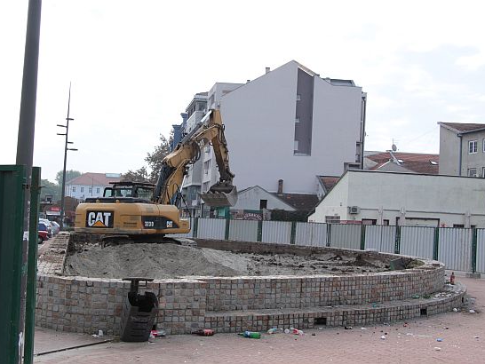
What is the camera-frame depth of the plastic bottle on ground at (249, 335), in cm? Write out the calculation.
Opposite edges: (238, 333), (261, 335)
Actual span across the line of sight: about 32.7 cm
Span in the image = sqrt((261 - 238)^2 + (335 - 333)^2) = 23 px
Focal length: about 640 px
Distance from the camera = focal length * actual span / span in the image = 640 * 32.7 / 23 = 909.9 cm
